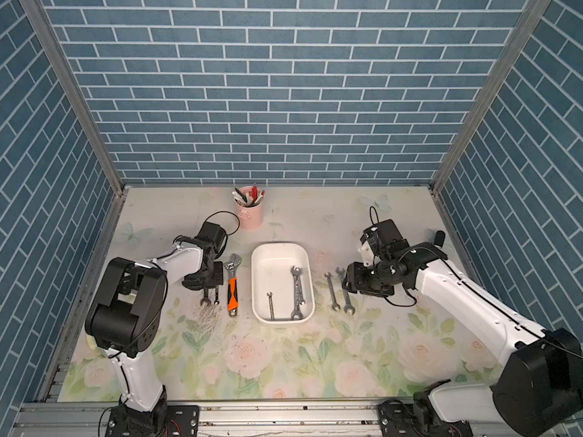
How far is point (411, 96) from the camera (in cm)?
99.8
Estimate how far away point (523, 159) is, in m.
0.857
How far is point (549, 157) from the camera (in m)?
0.783
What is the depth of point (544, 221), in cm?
79.0
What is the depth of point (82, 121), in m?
1.022
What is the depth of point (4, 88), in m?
0.726
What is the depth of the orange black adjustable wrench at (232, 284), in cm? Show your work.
Real size ≈ 18.6 cm
Edges: (230, 314), (233, 253)
Size in the image = √((233 - 230)² + (314 - 253)²) = 61 px
Focal length ≈ 330 px
Distance = focal length · real size / size in the image = 330 · 18.6 / 61 = 100.6 cm
